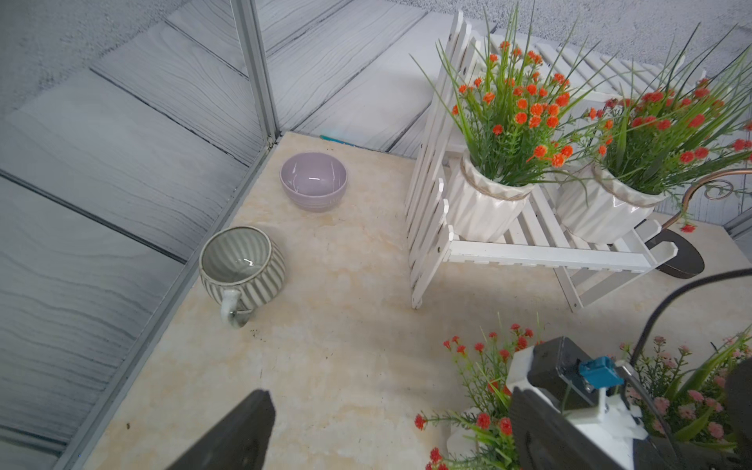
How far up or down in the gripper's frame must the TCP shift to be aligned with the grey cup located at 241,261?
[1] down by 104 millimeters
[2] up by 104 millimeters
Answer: 1
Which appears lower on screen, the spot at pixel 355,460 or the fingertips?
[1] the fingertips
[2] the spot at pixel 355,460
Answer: 2
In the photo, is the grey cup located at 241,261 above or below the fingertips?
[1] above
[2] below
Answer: 1
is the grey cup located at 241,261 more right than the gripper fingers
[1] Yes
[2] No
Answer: 2
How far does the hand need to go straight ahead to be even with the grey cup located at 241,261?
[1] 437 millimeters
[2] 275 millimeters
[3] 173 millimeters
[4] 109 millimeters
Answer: 2
